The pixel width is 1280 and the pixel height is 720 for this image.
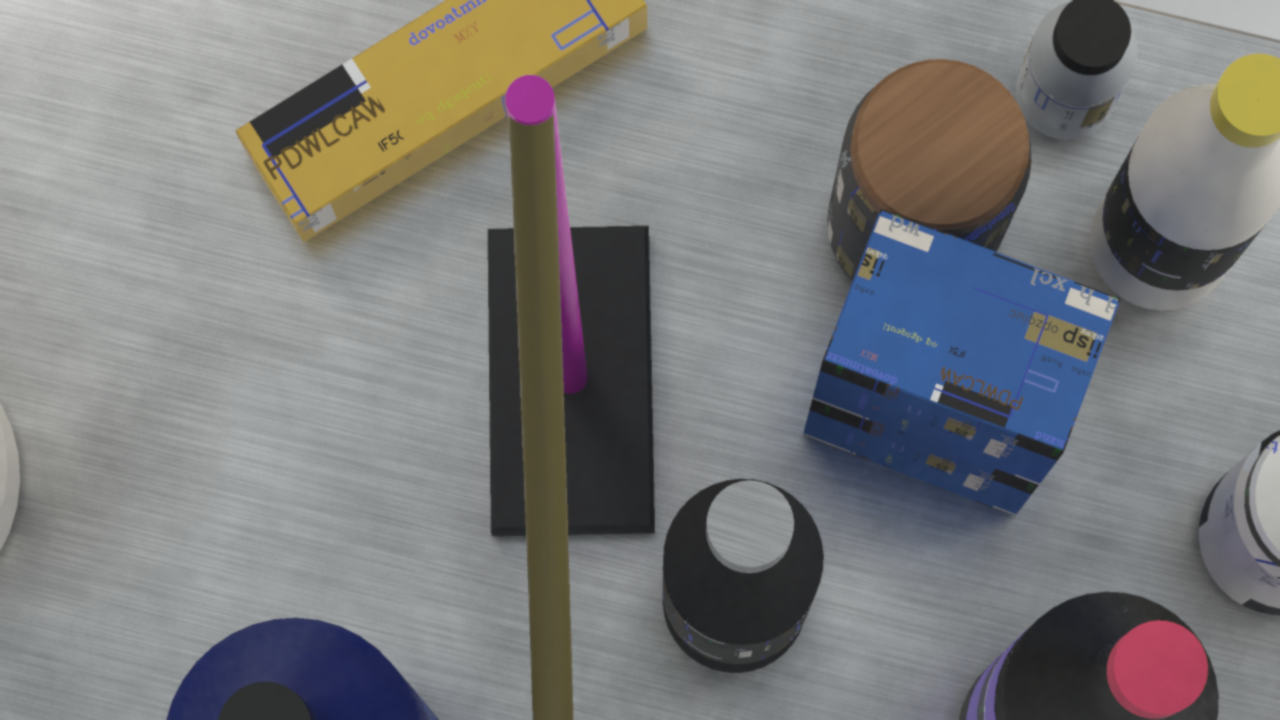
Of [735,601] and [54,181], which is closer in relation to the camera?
[735,601]

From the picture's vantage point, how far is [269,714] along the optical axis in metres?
1.03

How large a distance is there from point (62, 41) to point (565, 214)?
418 millimetres

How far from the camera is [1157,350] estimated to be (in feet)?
4.48

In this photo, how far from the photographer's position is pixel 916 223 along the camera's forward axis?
120.7 cm

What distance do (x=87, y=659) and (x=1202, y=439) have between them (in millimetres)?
472

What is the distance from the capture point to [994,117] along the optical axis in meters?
1.24

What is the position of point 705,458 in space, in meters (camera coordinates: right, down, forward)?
(0.027, 0.041, 1.359)

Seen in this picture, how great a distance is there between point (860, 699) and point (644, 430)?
5.59 inches

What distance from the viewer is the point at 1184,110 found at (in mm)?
1215

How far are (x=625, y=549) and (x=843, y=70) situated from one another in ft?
0.74

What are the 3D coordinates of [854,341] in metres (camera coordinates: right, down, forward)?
(0.079, -0.007, 1.199)

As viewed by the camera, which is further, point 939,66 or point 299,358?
point 299,358

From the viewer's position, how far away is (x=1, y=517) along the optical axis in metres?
1.33

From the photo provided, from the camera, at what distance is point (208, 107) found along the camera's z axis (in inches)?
54.67

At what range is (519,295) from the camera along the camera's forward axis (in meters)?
0.96
